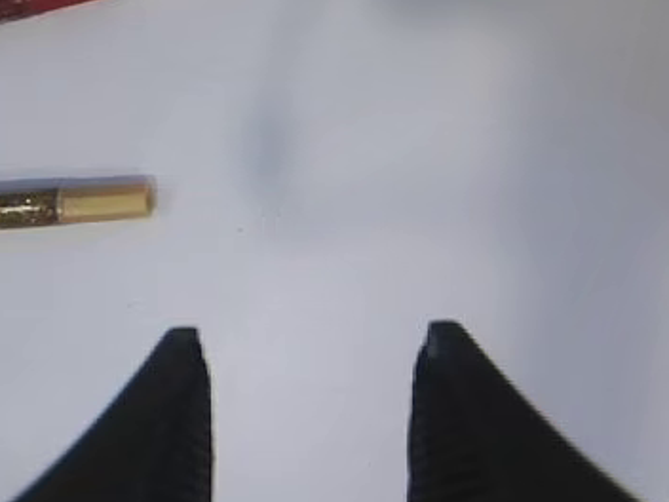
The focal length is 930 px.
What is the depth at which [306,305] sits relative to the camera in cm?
34.6

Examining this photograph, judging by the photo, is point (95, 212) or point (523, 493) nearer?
point (523, 493)

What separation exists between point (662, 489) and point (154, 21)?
0.817ft

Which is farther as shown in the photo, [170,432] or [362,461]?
[362,461]

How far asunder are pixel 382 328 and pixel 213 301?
0.063 metres

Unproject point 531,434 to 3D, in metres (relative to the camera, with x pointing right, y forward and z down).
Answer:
(0.019, 0.092, 0.017)

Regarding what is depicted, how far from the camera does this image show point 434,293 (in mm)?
343

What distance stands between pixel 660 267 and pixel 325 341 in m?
0.123

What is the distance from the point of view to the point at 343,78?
0.332 metres

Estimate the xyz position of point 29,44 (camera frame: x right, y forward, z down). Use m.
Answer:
(-0.112, 0.334, -0.075)

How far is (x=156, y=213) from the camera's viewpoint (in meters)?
0.343

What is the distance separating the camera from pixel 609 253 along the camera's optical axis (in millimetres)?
339

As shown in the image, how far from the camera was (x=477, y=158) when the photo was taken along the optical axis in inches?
13.19

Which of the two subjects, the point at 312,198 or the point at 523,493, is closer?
the point at 523,493

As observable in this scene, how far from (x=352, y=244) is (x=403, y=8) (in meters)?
0.087

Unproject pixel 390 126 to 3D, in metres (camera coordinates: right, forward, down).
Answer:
(0.020, 0.334, -0.045)

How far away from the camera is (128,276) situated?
13.65 inches

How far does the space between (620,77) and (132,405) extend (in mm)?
273

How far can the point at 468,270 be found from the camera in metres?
0.342

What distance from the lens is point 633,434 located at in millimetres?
349

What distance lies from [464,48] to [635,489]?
0.171m
